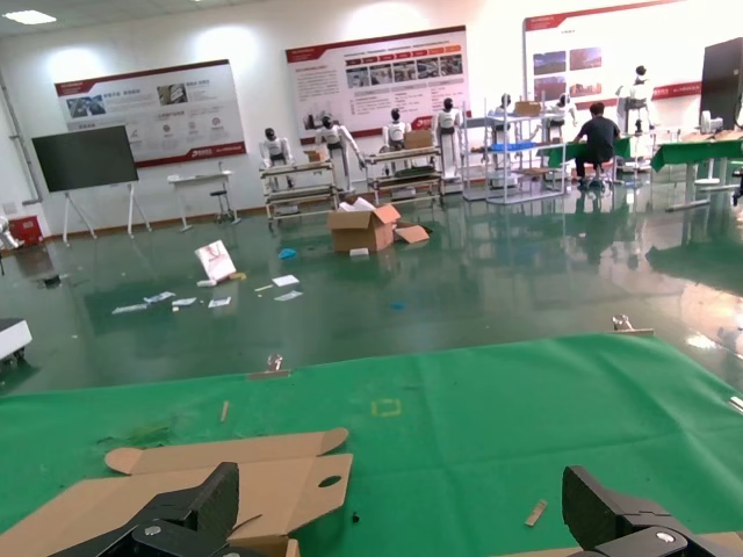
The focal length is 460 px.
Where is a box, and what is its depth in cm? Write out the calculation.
Pixel: (360, 229)
Opposite edges: (332, 234), (392, 226)
Apparent size = √((392 − 332)² + (234 − 226)²) = 61 px
Actual size ≈ 57.1 cm
Distance from the camera = focal length × actual size / apparent size = 460 × 57.1 / 61 = 430.6 cm
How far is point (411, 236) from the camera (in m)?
4.489
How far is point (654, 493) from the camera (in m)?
0.427
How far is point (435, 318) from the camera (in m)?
2.838
